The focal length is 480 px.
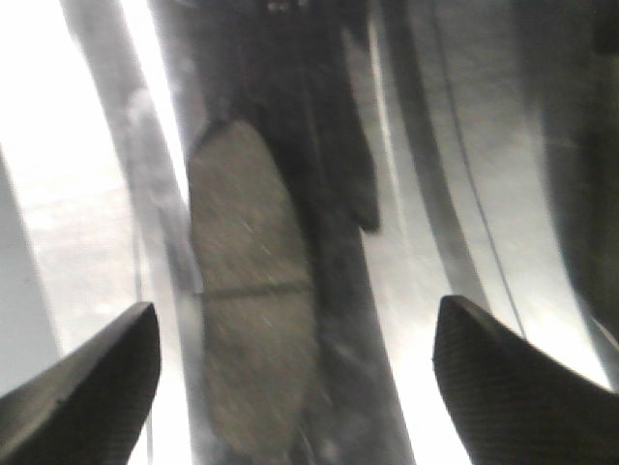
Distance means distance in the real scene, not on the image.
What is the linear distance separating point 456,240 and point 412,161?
30 mm

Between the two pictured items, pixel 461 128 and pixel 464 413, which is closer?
pixel 464 413

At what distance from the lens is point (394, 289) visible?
0.16m

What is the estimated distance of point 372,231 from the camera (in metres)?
0.16

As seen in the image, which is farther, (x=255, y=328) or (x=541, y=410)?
(x=255, y=328)

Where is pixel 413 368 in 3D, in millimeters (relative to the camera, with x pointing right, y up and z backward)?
(40, -53, -161)

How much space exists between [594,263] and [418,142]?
69 mm

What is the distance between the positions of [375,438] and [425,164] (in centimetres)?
9.5

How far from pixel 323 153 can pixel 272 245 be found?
3.4 cm

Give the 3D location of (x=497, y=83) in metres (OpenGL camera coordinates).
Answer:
(0.064, 0.040, -0.151)

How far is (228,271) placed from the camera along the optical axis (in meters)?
0.15

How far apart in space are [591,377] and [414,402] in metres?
0.07

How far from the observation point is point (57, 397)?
0.07 meters

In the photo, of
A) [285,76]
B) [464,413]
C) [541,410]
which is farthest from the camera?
[285,76]

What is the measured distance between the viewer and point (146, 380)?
0.11m

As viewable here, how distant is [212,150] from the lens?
0.474 feet

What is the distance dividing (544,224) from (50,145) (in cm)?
16.2

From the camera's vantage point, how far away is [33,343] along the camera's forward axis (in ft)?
0.53

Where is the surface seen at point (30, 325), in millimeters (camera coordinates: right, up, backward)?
(-89, -38, -162)

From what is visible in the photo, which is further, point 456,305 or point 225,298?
point 225,298

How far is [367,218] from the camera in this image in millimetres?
156

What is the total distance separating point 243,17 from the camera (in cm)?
14.7

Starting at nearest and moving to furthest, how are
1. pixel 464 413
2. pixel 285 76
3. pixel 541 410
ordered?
pixel 541 410, pixel 464 413, pixel 285 76
